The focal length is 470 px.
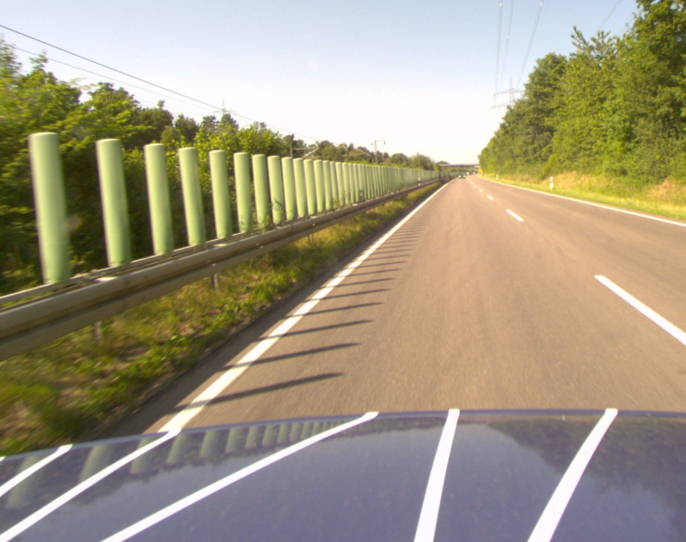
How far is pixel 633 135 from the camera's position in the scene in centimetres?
2349

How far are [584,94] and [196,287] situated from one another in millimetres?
36176

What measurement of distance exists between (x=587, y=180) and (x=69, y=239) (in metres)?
32.3

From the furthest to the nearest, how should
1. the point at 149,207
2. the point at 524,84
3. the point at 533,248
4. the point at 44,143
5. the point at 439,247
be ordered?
1. the point at 524,84
2. the point at 439,247
3. the point at 533,248
4. the point at 44,143
5. the point at 149,207

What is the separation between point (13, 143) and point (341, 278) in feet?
16.3

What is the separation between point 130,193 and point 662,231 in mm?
11537

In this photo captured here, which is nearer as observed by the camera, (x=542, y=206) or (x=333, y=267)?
(x=333, y=267)

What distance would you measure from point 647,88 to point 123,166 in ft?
71.0

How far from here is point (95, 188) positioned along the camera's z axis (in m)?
4.88

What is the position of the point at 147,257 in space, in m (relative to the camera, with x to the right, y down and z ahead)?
(-1.99, -0.19, 5.72)

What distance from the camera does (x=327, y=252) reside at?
32.7ft

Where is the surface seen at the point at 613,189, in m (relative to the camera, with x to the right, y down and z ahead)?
(14.10, -3.92, 21.66)

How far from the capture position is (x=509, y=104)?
6953 centimetres

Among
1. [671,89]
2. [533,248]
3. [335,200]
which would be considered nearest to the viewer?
[533,248]

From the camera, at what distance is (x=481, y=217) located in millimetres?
16172

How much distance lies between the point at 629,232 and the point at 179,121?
67.7 meters

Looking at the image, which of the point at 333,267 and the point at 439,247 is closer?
the point at 333,267

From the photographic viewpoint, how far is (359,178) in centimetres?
1516

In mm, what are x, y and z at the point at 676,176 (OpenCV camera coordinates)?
(14721, -3841, 17607)

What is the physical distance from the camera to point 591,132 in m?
29.1

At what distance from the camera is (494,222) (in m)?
14.4

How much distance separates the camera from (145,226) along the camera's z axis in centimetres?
562
